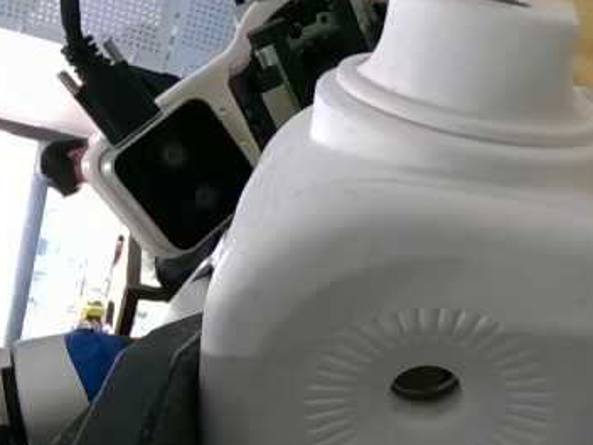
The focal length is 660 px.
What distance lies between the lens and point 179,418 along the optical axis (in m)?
0.076

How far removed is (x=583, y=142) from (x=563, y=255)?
0.014 m

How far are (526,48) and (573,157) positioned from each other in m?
0.013

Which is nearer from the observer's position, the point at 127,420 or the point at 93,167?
the point at 127,420

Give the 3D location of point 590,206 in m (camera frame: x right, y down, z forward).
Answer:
(0.033, -0.002, 0.071)

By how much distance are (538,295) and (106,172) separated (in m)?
0.170

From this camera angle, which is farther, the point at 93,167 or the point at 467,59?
the point at 93,167

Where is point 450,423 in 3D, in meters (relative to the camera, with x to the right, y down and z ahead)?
(0.019, 0.025, 0.080)

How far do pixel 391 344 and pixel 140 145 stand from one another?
0.158 metres

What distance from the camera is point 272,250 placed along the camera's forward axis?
0.071m

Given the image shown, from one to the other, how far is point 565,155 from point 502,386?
1.11 inches

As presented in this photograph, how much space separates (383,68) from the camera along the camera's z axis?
0.076 m

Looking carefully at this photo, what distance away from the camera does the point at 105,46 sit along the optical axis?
0.668 feet

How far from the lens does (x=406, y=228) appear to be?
0.220 ft

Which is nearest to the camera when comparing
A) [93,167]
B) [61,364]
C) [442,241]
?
[442,241]

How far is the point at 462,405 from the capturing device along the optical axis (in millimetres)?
79

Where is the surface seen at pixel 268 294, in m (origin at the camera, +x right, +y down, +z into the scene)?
(-0.003, 0.008, 0.072)

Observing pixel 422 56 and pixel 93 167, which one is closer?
pixel 422 56

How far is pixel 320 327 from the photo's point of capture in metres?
0.073

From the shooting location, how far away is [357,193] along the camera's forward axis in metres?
0.069

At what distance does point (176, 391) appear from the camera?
7.7 cm

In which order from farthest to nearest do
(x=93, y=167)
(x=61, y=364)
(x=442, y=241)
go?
1. (x=61, y=364)
2. (x=93, y=167)
3. (x=442, y=241)
